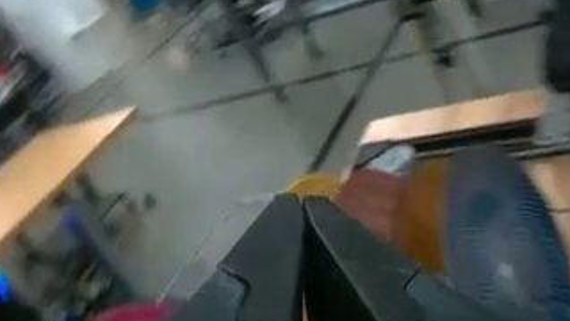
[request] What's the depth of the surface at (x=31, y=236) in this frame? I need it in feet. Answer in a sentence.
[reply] I'd say 10.6 ft.
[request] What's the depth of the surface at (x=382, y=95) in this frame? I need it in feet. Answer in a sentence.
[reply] I'd say 10.2 ft.
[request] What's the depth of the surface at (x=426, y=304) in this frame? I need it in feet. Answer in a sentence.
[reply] I'd say 0.2 ft.
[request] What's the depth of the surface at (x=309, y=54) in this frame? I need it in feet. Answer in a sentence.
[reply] I'd say 13.2 ft.
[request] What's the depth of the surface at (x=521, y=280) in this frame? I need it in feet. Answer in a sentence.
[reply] I'd say 1.7 ft.
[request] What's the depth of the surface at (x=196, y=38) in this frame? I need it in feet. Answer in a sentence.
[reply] I'd say 18.5 ft.
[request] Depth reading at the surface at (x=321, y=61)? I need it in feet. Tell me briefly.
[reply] 12.6 ft, roughly.
